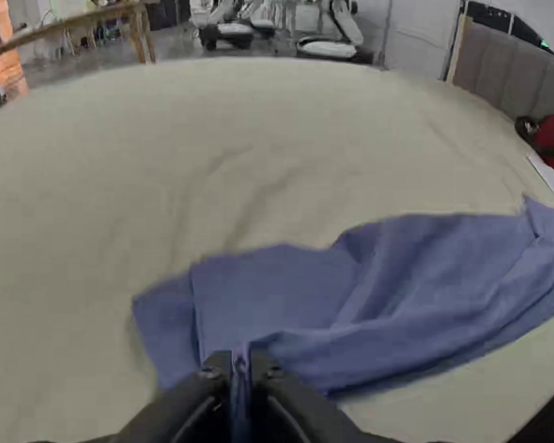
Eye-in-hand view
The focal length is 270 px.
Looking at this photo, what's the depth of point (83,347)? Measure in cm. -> 15.8 cm
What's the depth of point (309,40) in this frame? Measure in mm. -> 2284 mm
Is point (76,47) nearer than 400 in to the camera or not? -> Yes
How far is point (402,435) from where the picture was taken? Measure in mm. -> 128 mm
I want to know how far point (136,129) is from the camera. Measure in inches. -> 16.7 in
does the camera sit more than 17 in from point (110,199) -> No
